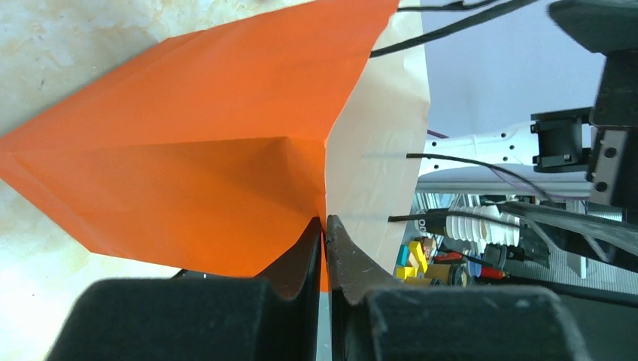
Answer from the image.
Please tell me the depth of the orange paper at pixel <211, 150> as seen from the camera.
5.3 in
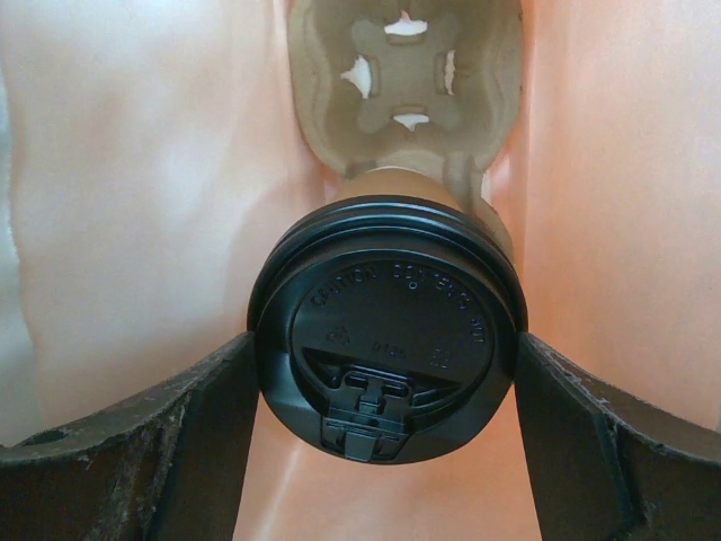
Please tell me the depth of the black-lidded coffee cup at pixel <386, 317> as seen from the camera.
5.3 in
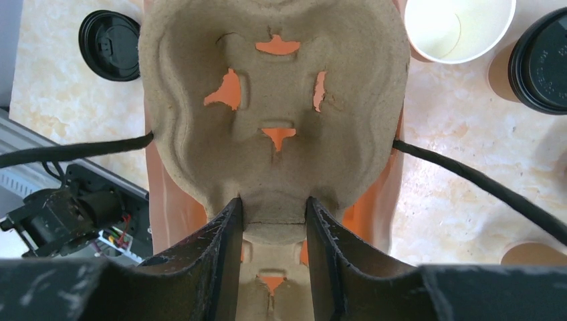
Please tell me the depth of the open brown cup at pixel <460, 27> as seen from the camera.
12.9 in
